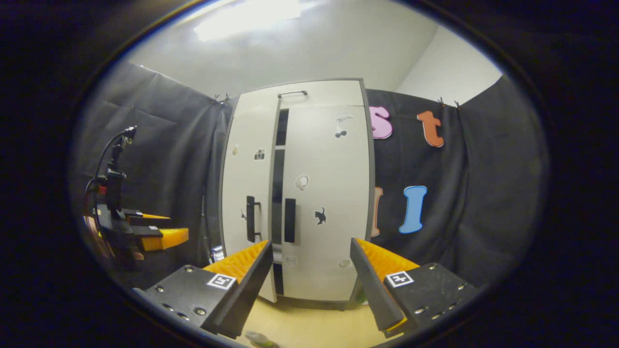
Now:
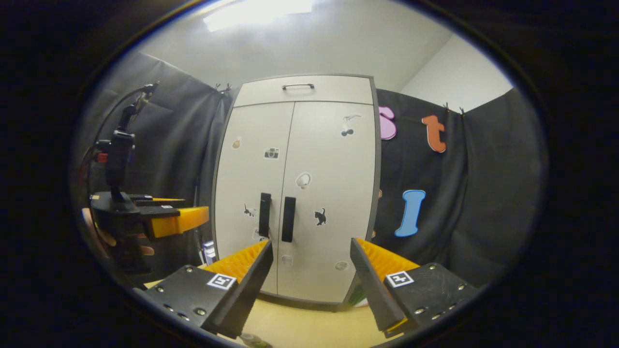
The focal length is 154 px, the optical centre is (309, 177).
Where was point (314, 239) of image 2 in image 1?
[315, 238]
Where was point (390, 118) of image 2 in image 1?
[386, 117]
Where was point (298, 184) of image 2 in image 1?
[297, 186]
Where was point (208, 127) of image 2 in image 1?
[211, 136]
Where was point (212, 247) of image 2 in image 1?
[220, 251]
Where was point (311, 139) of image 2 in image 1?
[307, 143]
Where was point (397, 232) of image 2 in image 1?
[401, 229]
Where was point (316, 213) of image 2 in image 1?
[316, 213]
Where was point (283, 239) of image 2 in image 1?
[286, 239]
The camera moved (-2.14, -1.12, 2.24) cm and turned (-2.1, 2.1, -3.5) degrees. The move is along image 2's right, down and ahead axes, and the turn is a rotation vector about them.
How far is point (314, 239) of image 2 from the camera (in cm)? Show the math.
In image 1: (315, 238)
Lens distortion: too large to triangulate
Estimated depth: about 39.3 cm
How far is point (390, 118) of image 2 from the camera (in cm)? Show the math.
In image 1: (386, 117)
Lens distortion: too large to triangulate
Estimated depth: about 71.9 cm
